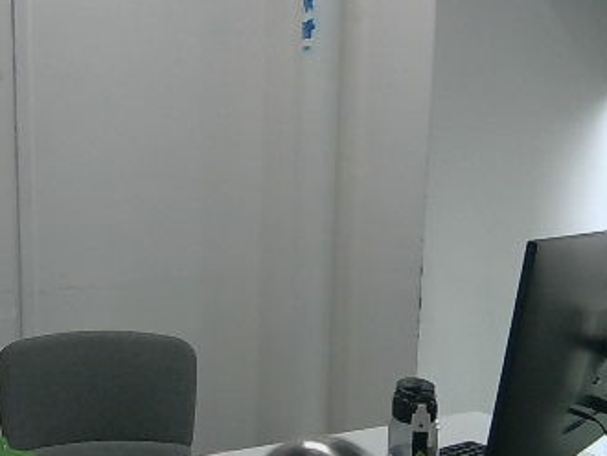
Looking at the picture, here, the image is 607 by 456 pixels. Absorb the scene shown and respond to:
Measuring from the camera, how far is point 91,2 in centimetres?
267.1

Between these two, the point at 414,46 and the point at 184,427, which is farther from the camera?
the point at 414,46

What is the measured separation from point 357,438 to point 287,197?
1404mm

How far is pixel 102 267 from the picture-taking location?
2.750m

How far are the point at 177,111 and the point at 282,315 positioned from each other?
78.0cm

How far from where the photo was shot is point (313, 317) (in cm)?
281.0

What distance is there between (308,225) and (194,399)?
97.3 centimetres

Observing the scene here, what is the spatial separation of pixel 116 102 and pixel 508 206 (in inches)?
49.83

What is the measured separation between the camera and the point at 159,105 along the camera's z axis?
2.819 m

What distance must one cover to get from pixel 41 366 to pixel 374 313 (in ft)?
3.671

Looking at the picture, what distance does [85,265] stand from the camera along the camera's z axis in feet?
8.920

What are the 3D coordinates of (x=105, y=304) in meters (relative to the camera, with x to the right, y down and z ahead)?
(-0.647, 0.249, 2.764)

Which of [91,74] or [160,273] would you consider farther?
[160,273]

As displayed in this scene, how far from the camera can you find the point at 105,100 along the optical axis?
106.95 inches

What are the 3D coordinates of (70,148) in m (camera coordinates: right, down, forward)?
(-0.725, -0.249, 2.667)

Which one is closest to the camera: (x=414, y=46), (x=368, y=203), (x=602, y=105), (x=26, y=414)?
(x=26, y=414)

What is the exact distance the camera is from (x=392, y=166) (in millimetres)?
2580

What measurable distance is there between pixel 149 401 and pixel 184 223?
3.440 ft

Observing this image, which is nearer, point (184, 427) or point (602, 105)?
point (184, 427)

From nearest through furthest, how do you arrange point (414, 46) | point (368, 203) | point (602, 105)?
point (414, 46), point (368, 203), point (602, 105)

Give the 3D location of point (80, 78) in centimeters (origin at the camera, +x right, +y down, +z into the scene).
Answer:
(-69.2, -46.2, 266.8)

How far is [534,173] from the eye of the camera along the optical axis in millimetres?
2706

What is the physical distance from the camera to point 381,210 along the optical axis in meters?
2.618
